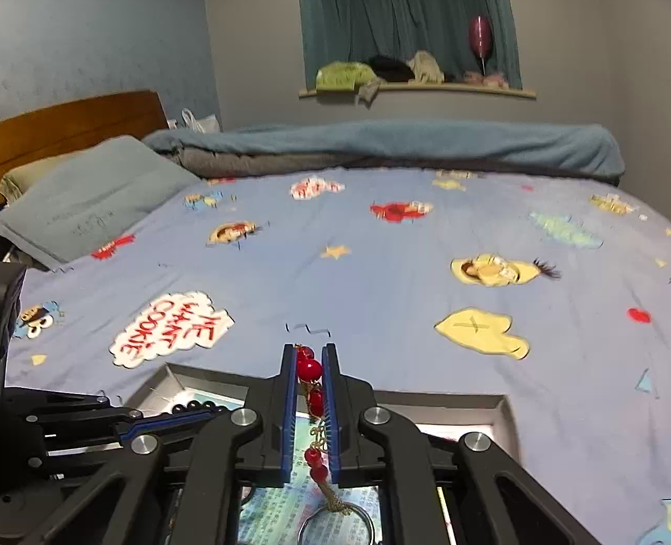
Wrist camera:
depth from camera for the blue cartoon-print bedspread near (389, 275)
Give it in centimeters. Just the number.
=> 42
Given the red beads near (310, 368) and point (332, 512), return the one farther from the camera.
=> point (332, 512)
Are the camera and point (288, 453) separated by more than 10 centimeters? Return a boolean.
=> false
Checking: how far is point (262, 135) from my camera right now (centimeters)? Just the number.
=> 109
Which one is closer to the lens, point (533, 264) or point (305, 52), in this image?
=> point (533, 264)
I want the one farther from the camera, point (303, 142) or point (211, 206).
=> point (303, 142)
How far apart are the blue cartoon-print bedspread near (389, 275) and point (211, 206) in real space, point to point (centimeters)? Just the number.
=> 57
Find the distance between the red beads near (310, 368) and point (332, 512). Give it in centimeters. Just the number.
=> 12
